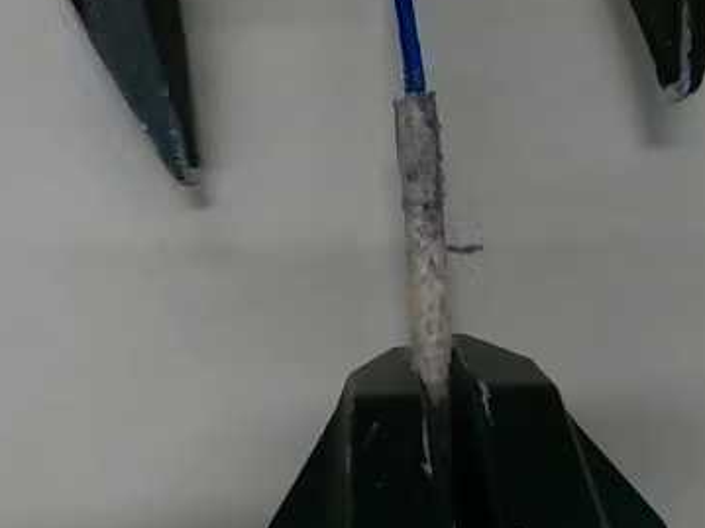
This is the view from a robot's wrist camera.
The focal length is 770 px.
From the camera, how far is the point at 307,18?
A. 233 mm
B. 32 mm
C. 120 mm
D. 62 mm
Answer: C
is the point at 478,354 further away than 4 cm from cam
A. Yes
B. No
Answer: A
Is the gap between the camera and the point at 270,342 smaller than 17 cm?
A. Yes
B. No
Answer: A
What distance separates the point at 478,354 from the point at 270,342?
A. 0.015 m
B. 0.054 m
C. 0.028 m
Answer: C
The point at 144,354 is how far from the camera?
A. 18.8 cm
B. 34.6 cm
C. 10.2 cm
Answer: C
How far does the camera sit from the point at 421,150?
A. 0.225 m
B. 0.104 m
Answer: B
